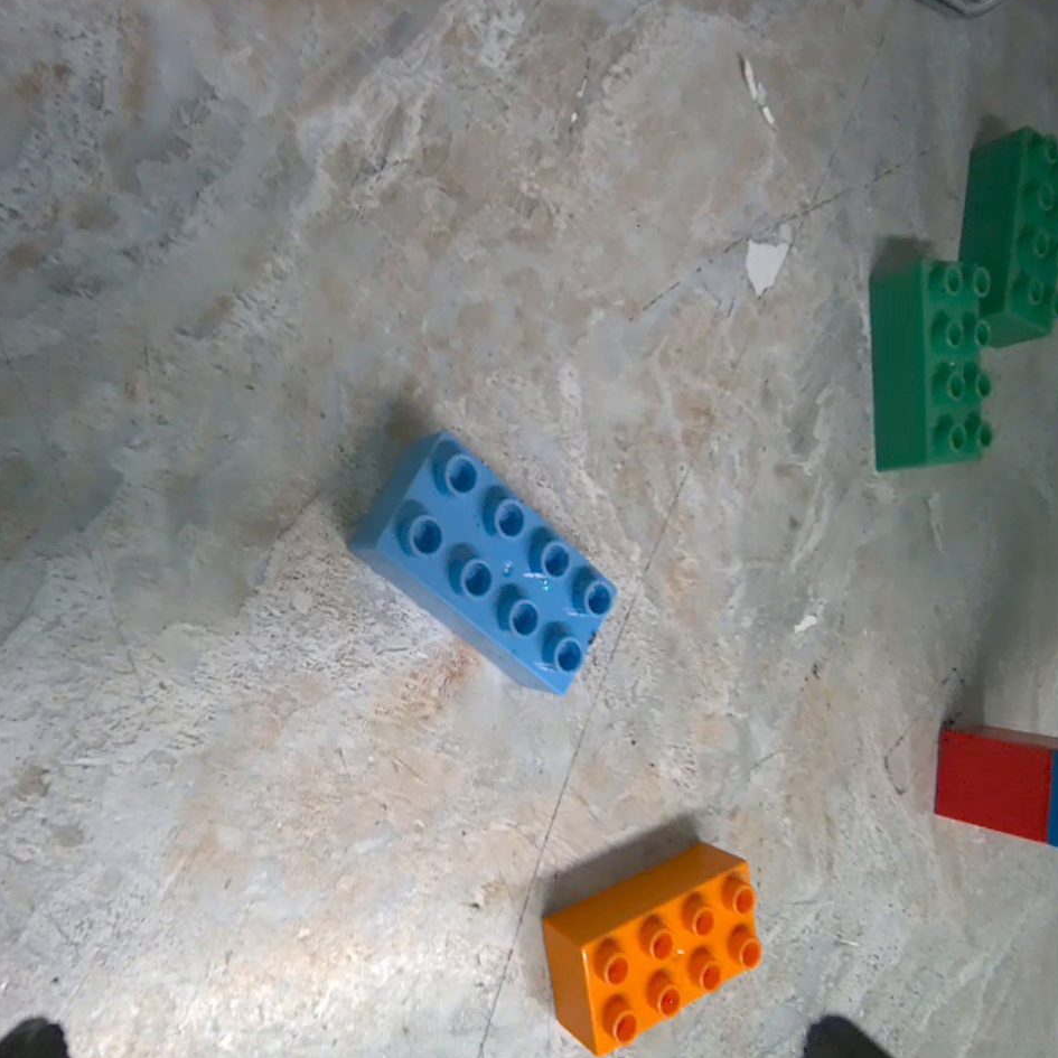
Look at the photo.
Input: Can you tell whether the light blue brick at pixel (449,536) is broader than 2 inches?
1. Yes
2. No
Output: 2
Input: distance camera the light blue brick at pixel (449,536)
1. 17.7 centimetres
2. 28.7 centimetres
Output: 1
